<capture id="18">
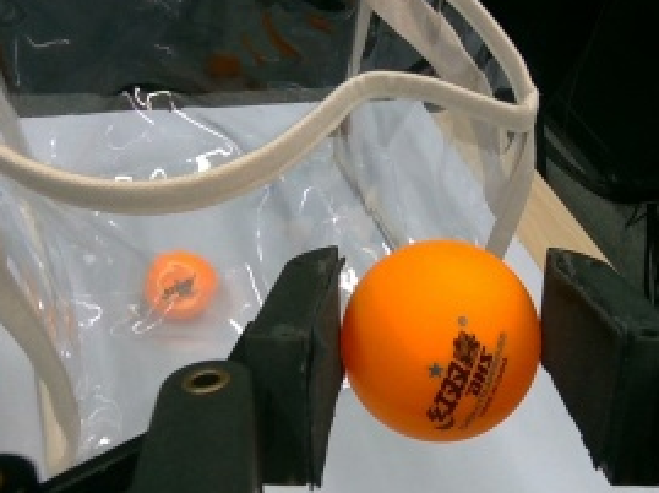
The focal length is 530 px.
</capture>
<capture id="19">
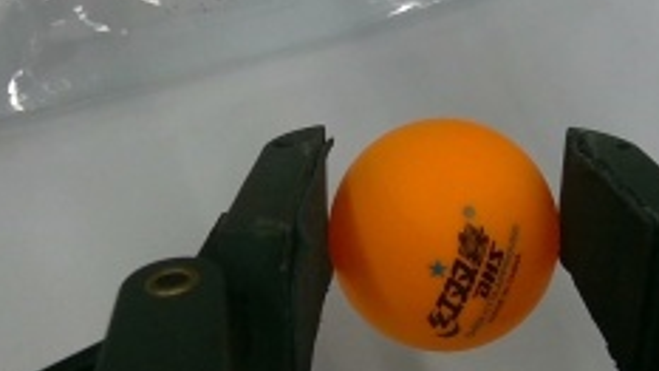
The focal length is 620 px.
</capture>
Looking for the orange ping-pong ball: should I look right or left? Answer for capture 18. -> left
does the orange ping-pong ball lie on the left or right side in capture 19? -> right
